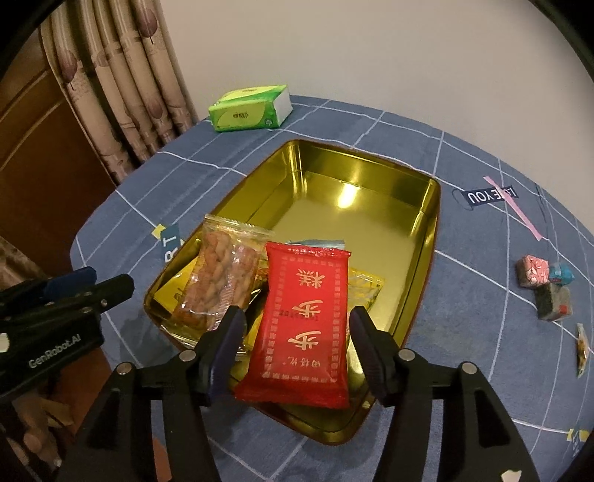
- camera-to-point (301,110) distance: 399mm.
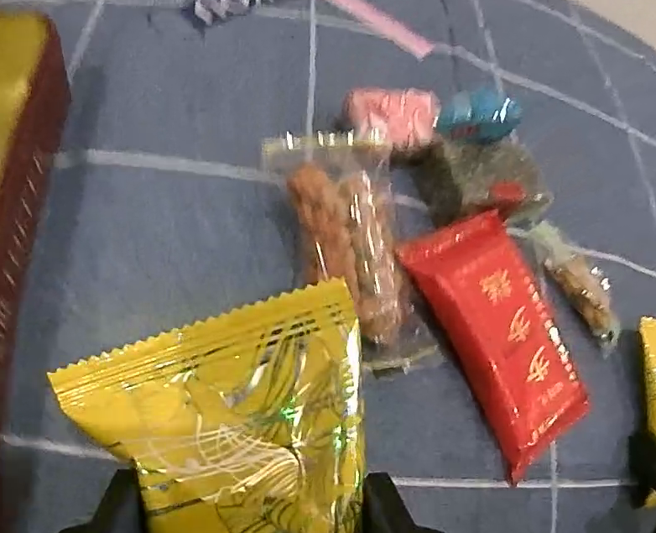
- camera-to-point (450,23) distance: 328mm.
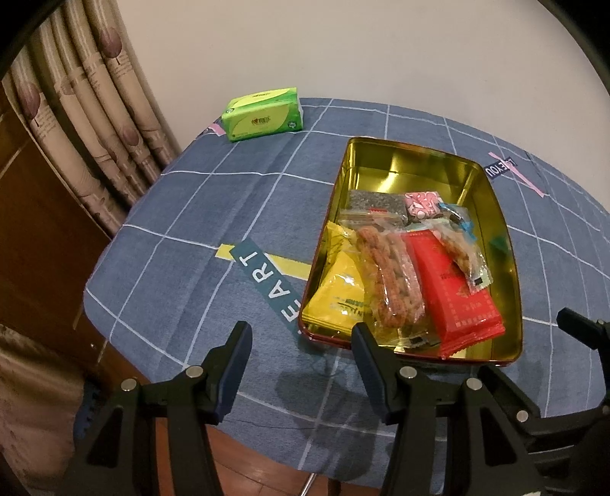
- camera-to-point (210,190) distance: 308mm.
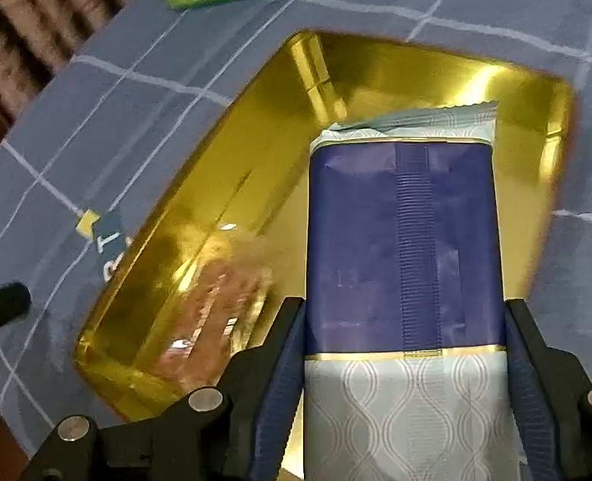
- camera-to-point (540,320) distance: 193mm.
